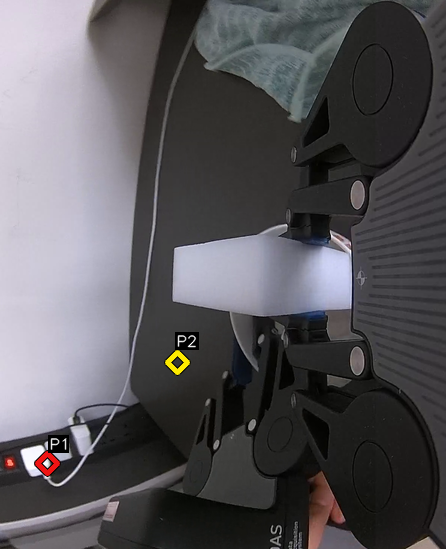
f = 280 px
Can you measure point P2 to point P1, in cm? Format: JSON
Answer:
{"value_cm": 36.9}
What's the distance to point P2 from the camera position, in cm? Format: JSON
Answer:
{"value_cm": 42.2}
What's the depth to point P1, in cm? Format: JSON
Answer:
{"value_cm": 39.0}
